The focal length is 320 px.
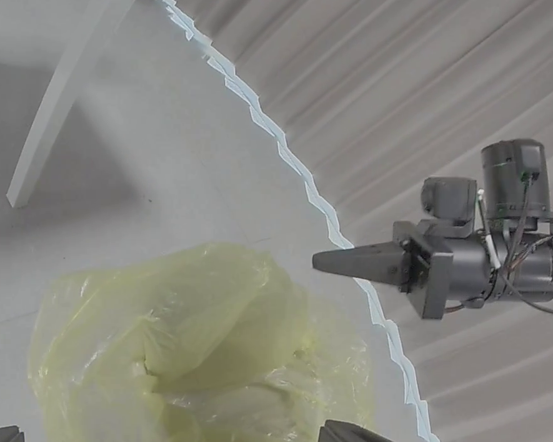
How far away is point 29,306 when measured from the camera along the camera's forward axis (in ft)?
1.060

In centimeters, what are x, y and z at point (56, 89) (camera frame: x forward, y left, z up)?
(28.8, 22.4, 15.4)

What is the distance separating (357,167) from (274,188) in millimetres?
416

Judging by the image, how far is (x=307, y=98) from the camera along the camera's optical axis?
1481mm

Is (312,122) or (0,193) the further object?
(312,122)

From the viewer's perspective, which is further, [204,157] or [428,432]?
[428,432]

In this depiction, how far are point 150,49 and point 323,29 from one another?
77.1 cm

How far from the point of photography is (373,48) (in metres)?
1.353

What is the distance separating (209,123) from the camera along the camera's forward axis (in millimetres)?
1073

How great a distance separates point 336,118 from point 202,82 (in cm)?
56.9

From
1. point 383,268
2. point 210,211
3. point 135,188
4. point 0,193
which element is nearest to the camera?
point 383,268

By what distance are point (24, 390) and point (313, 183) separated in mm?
1365

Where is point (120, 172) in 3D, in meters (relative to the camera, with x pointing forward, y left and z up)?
(0.605, 0.305, 0.106)

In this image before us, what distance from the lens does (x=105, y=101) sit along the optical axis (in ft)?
2.308

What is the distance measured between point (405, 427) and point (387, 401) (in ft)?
0.638

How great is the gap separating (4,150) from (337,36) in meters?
1.371

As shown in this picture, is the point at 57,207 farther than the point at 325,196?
No

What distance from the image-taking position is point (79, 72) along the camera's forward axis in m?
0.284

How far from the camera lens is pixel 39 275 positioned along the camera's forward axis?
0.356m

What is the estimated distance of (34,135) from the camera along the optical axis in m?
0.318

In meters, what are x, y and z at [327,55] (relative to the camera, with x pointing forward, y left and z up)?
(1.376, -0.247, 0.698)

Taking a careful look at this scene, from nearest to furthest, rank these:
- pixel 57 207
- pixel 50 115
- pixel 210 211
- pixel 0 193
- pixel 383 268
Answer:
pixel 383 268
pixel 50 115
pixel 0 193
pixel 57 207
pixel 210 211

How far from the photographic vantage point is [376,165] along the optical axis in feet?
4.518
